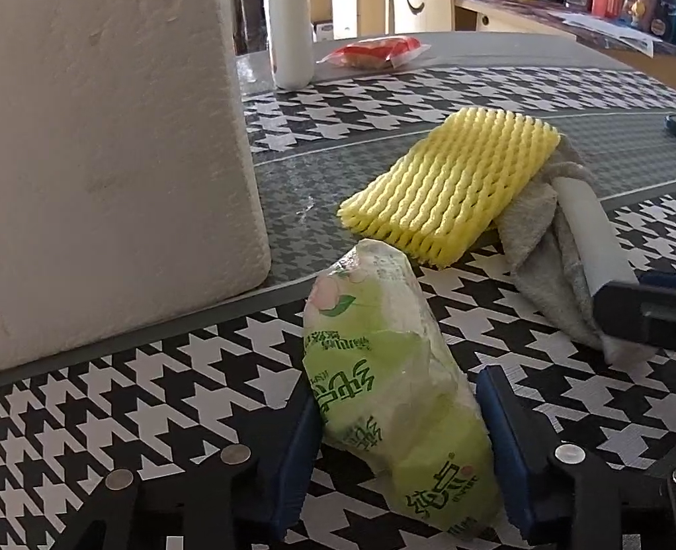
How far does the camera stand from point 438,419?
0.09m

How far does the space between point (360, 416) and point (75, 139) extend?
109mm

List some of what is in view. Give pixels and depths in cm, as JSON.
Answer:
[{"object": "tissue pack", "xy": [391, 386], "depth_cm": 9.0}]

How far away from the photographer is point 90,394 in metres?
0.14

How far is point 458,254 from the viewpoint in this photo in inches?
6.00

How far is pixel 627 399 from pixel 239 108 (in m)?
0.16

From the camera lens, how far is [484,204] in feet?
0.51

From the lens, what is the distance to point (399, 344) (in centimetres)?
9.8

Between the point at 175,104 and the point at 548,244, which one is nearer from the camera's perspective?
the point at 175,104

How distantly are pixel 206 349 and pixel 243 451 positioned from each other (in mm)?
72

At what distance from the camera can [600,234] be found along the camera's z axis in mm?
141

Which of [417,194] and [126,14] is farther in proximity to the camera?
[417,194]

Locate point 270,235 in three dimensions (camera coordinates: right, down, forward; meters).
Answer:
(-0.032, -0.018, 0.189)

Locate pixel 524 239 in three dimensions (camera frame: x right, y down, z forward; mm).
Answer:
(75, -14, 154)

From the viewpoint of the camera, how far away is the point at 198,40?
0.09 m

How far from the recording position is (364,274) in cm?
11.7

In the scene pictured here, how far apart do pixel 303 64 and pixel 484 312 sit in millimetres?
268

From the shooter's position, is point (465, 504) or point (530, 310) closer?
point (465, 504)
